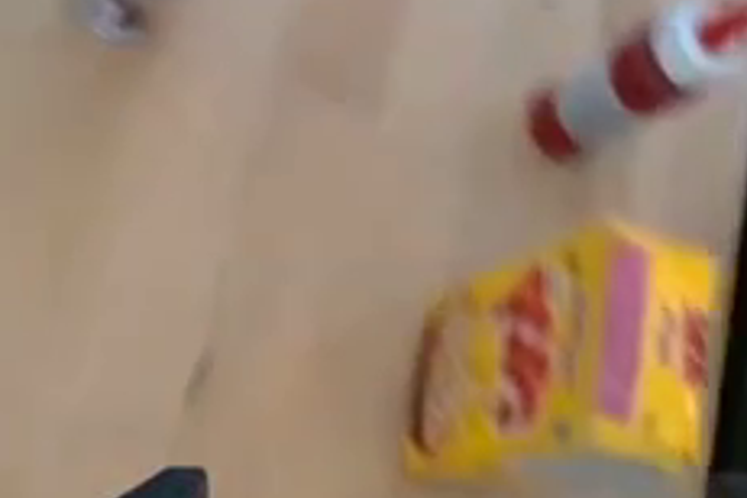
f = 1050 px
Operator: Determine whether the yellow cereal carton seen at 564,344 is wider than 4 cm.
Robot: yes
Operator: Camera-to-yellow cereal carton seen at 564,344 range?
Robot: ~32.2 cm
